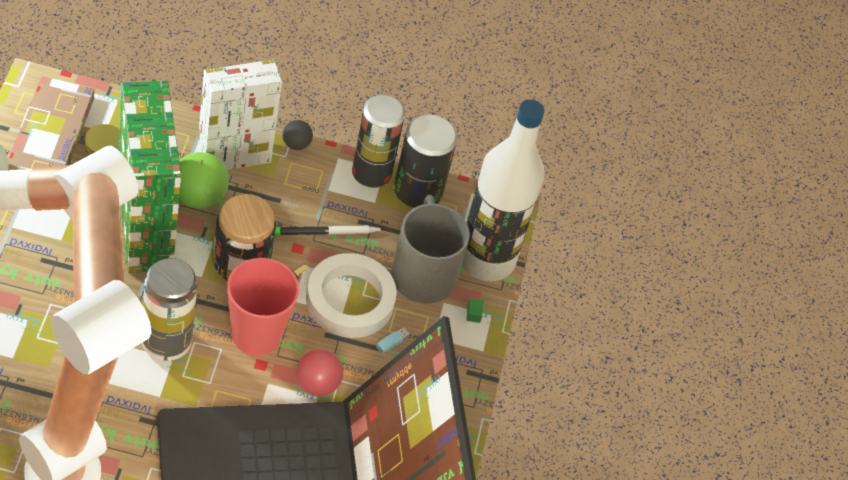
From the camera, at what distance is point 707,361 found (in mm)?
3618

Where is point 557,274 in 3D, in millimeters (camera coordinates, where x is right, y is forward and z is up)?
(249, 3682, -64)

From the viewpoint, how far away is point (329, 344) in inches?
95.65

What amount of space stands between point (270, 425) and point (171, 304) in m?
0.190

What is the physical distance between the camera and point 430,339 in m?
2.254

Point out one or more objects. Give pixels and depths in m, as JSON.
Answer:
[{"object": "can", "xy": [425, 160], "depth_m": 2.483}, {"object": "plug", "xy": [392, 340], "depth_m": 2.434}]

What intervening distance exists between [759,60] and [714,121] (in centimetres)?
20.7

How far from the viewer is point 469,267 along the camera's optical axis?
251.3cm

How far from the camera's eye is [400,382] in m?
2.281

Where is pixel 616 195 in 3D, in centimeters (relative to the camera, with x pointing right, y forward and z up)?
(37.1, 381.3, 8.6)

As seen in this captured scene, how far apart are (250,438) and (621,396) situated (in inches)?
53.00

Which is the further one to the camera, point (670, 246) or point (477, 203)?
point (670, 246)

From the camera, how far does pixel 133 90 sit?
2.359 metres

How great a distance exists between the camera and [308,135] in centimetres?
257.4

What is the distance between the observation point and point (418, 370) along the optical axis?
7.407ft

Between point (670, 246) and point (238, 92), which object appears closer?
point (238, 92)

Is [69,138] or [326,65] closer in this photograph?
[69,138]

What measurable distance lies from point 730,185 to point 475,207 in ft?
5.029
